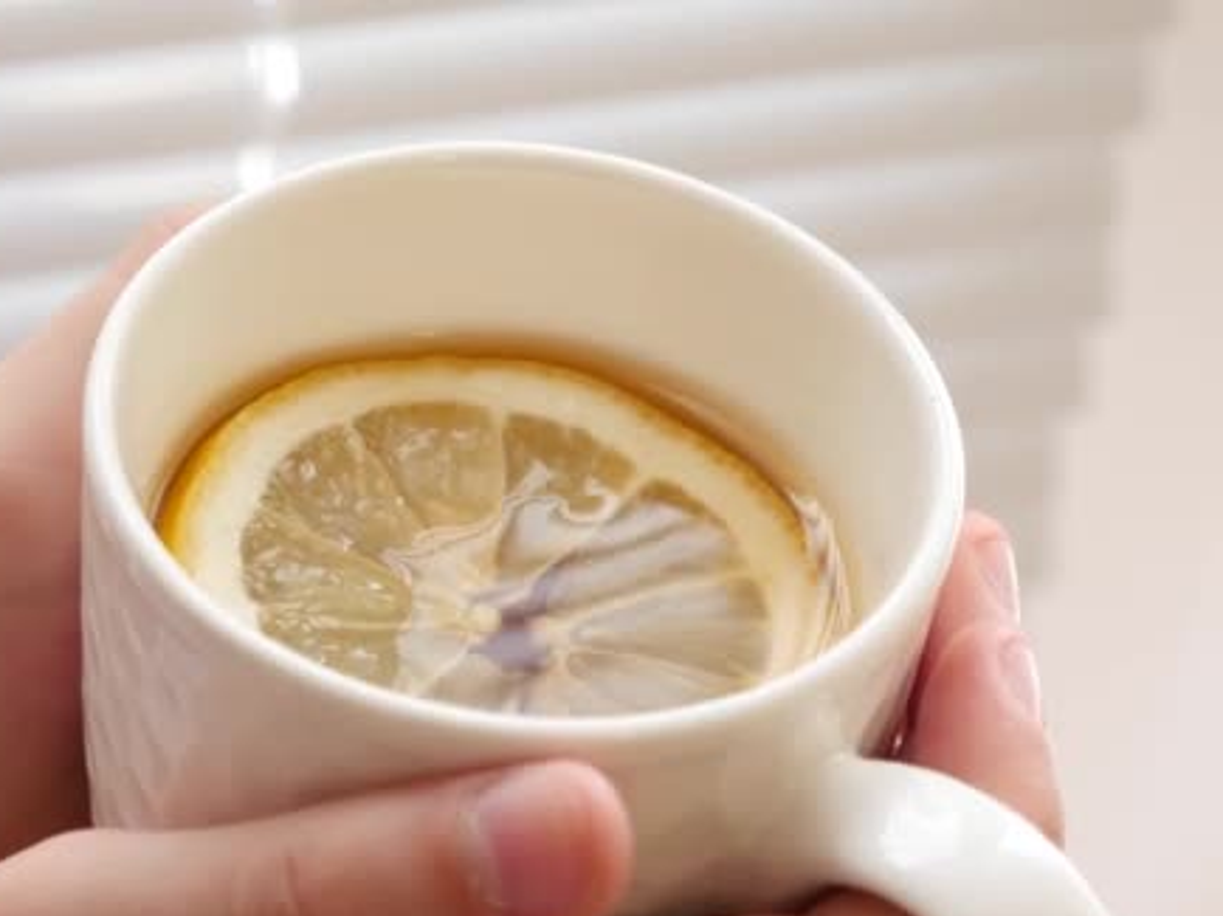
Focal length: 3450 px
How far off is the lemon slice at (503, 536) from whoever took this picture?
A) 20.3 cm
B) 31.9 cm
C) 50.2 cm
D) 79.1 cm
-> B
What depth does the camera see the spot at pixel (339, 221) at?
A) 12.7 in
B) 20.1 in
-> A
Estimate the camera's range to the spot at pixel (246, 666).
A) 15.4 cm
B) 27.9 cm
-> B
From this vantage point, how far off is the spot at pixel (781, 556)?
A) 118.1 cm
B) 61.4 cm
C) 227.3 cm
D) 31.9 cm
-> D
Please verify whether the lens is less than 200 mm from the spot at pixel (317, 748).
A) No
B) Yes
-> A
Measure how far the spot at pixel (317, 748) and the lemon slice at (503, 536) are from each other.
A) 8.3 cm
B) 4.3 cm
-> B
